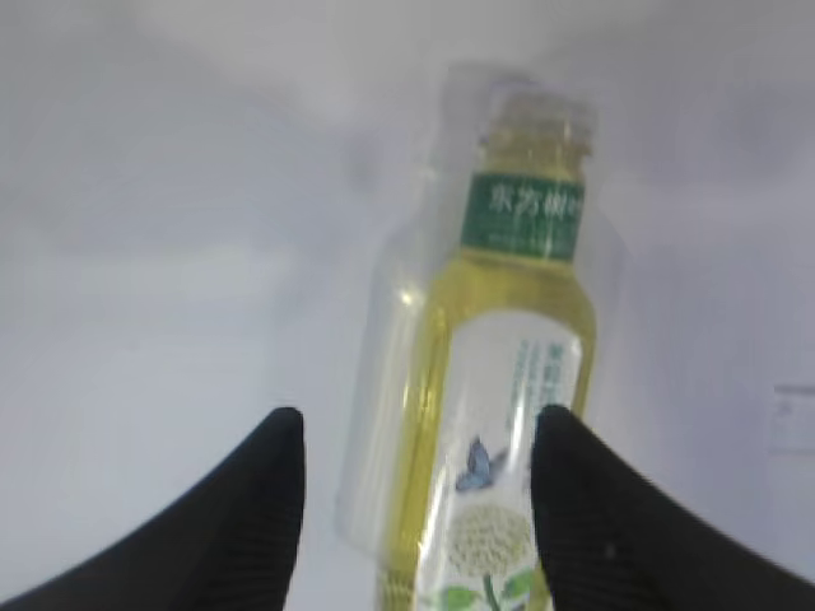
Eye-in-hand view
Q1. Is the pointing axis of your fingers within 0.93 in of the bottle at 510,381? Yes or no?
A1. no

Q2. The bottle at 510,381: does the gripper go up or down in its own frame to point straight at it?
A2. Move down.

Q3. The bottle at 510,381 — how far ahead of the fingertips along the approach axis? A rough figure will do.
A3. 7 cm more.

